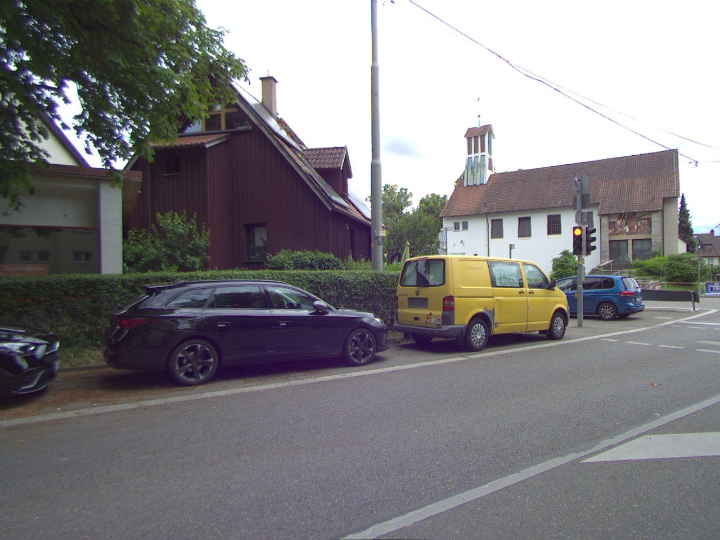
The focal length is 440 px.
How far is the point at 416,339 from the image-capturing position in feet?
34.0

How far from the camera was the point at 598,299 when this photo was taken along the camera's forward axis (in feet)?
51.8

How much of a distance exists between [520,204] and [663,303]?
31574 mm

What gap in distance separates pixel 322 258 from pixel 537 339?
26.2 feet

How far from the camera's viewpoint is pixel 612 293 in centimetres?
1537

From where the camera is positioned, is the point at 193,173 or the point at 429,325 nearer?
the point at 429,325

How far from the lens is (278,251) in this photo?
14653 mm

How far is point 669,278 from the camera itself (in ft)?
97.6

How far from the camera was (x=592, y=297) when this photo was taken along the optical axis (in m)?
15.9

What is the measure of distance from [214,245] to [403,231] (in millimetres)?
8641

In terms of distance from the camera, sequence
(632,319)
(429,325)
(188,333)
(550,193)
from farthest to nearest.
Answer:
(550,193)
(632,319)
(429,325)
(188,333)

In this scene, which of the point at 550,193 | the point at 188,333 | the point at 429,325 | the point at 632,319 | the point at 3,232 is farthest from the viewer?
the point at 550,193

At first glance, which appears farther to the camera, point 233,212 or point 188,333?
point 233,212

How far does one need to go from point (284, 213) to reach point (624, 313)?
13.3 meters

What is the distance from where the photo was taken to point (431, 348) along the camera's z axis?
9018 mm

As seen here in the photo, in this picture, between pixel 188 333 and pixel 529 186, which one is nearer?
pixel 188 333

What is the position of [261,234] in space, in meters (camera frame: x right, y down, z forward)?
(-4.39, -1.53, 20.09)

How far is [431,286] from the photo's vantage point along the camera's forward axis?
29.5 ft

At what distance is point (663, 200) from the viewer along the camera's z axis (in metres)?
42.4

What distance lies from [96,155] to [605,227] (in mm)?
46365

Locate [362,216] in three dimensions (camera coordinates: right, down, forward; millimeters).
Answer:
(163, -2399, 20818)

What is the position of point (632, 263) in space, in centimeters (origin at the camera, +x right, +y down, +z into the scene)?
(2347, -52, 3696)

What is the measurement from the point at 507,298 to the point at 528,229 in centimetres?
4368
